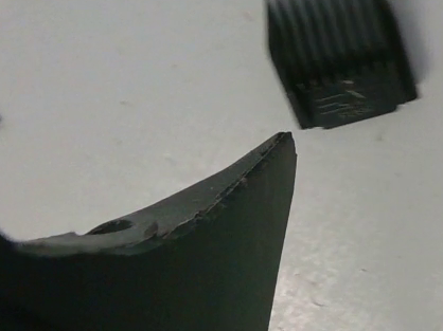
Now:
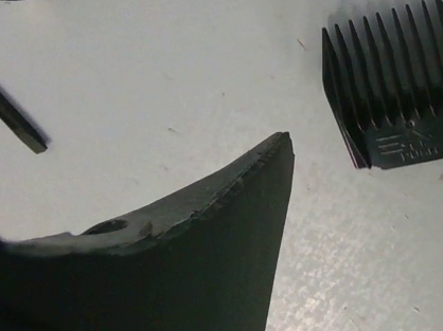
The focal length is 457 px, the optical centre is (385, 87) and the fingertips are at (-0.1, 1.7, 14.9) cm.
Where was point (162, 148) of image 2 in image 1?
[114, 122]
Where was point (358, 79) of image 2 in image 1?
[299, 46]
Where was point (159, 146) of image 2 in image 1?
[111, 120]
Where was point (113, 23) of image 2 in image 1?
out of view
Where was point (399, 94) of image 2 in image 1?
[336, 58]
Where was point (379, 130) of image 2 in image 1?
[319, 92]
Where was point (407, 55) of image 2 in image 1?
[342, 22]
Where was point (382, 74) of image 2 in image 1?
[320, 40]
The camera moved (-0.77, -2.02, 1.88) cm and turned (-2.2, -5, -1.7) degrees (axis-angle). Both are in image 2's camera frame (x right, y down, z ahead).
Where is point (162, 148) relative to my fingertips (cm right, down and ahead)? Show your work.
Match in image 1: (114, 122)
Lens distortion: small
With the camera's turn undone = (114, 122) rotated by (2.2, 5, 1.7) degrees = (165, 96)
Shift in y = 96 − 148 = -52 px
Pixels from centre = 96 − 87 = 9 px
Depth = (focal length × move down − pixels from centre × move ahead) ÷ shift = (457 × (-2.02) − 9 × 1.88) ÷ (-52) = (-923.14 − 16.92) ÷ (-52) = -940.06 ÷ (-52) = 18.1 cm
Right of the camera = (x − centre x) × depth ÷ focal length = (162 − 385) × 18.1 ÷ 457 = -8.8 cm
Down from the camera = (y − centre y) × depth ÷ focal length = (148 − 87) × 18.1 ÷ 457 = 2.4 cm
From the fingertips = (right, down, depth) − fingertips = (-8.8, 2.4, 18.1) − (-0.1, 1.7, 14.9) = (-8.7, 0.7, 3.2) cm
Would closing now pinch that exact spot? no
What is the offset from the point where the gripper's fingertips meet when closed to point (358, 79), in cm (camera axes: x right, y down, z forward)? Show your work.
Match in image 1: (299, 46)
Lens distortion: small
With the camera's turn undone = (299, 46) rotated by (2.2, 5, 1.7) degrees = (341, 27)
Shift in y = 27 − 79 = -52 px
Pixels from centre = 27 − 87 = -60 px
Depth = (focal length × move down − pixels from centre × move ahead) ÷ shift = (457 × (-2.02) − (-60) × 1.88) ÷ (-52) = (-923.14 − (-112.8)) ÷ (-52) = -810.34 ÷ (-52) = 15.6 cm
Right of the camera = (x − centre x) × depth ÷ focal length = (358 − 385) × 15.6 ÷ 457 = -0.9 cm
Down from the camera = (y − centre y) × depth ÷ focal length = (79 − 87) × 15.6 ÷ 457 = -0.3 cm
From the fingertips = (right, down, depth) − fingertips = (-0.9, -0.3, 15.6) − (-0.1, 1.7, 14.9) = (-0.8, -2.0, 0.7) cm
Would closing now pinch that exact spot? no
